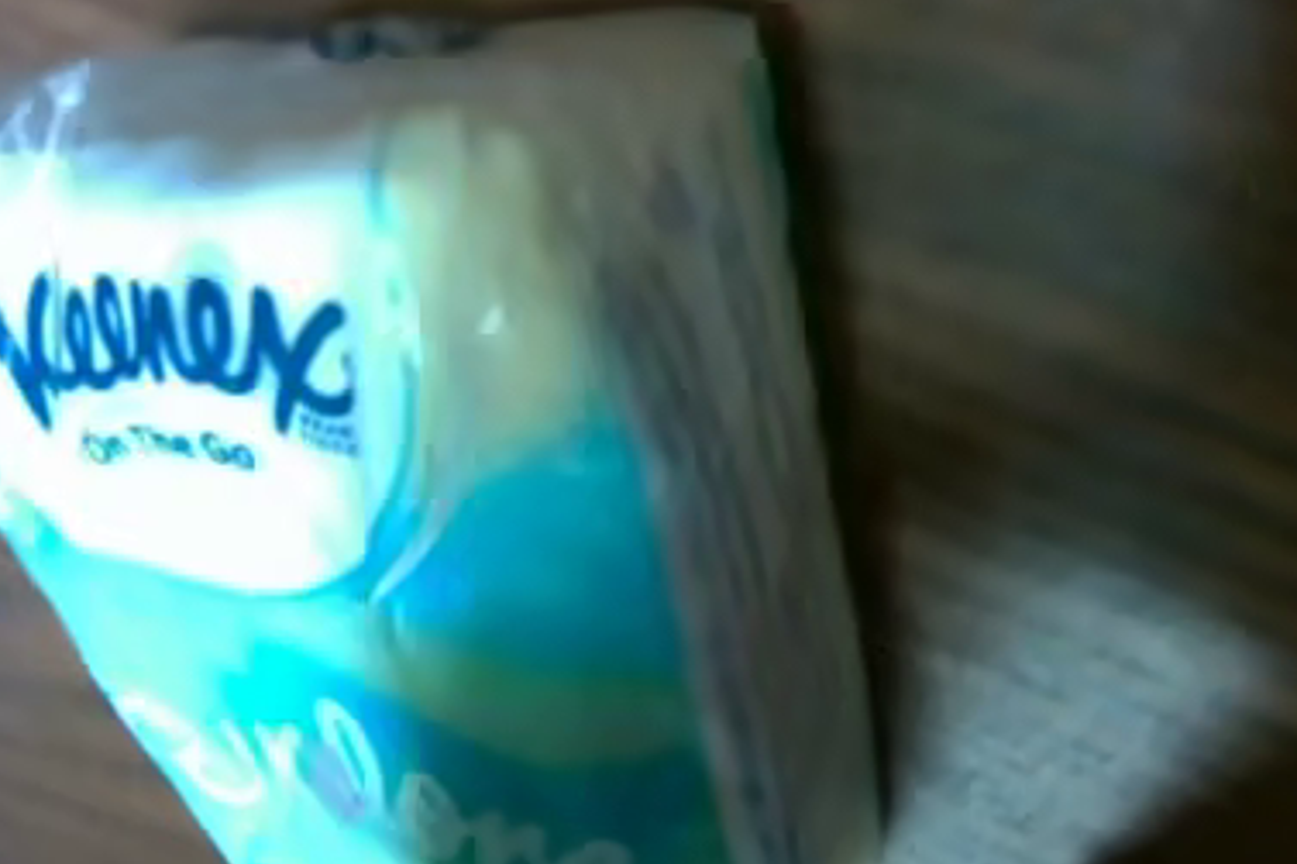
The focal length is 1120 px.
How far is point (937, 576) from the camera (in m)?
0.082
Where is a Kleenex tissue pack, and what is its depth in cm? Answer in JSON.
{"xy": [393, 535], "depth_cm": 6.2}
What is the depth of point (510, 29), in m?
0.068
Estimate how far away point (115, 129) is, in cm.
6.1
